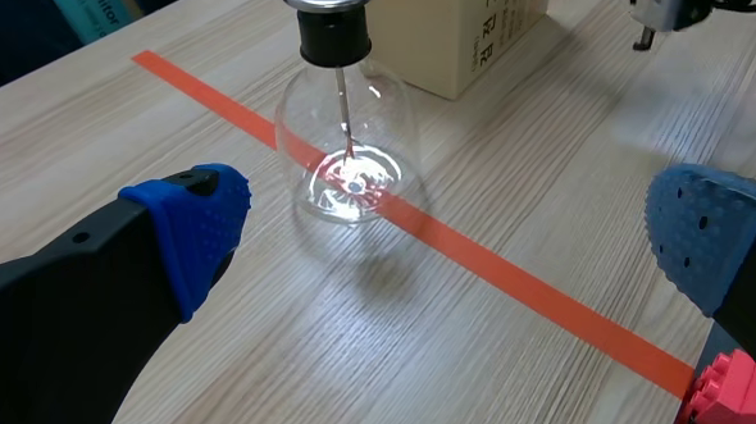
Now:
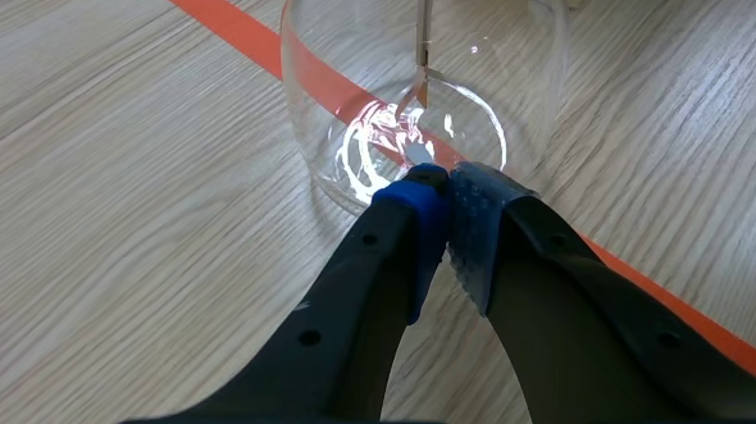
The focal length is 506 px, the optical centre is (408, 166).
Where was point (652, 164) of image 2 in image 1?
[487, 185]
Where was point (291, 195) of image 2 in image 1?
[282, 212]
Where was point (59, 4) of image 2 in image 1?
[138, 112]
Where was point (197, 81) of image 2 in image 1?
[226, 153]
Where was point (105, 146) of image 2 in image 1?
hidden
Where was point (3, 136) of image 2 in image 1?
[113, 189]
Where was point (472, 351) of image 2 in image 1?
[377, 282]
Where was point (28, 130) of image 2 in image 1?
[127, 185]
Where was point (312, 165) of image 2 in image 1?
[294, 194]
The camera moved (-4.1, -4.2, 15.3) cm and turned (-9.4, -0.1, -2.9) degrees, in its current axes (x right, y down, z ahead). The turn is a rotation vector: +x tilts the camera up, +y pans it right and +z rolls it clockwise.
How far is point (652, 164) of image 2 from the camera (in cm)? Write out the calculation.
In image 1: (487, 185)
Lens distortion: small
Without the rotation = (487, 185) rotated by (9.4, 0.1, 2.9) degrees = (489, 106)
Shift in x = 489 − 652 = -163 px
Pixels from centre = 489 − 408 = 81 px
Depth = (focal length × move right − pixels from centre × move ahead) ÷ shift = (506 × (-4.1) − 81 × 15.3) ÷ (-163) = (-2074.6 − 1239.3) ÷ (-163) = -3313.9 ÷ (-163) = 20.3 cm
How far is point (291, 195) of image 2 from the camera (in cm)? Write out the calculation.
In image 1: (282, 212)
Lens distortion: small
Without the rotation = (282, 212) rotated by (9.4, 0.1, 2.9) degrees = (283, 122)
Shift in y = 122 − 195 = -73 px
Pixels from centre = 122 − 166 = -44 px
Depth = (focal length × move down − pixels from centre × move ahead) ÷ shift = (506 × (-4.2) − (-44) × 15.3) ÷ (-73) = (-2125.2 − (-673.2)) ÷ (-73) = -1452 ÷ (-73) = 19.9 cm
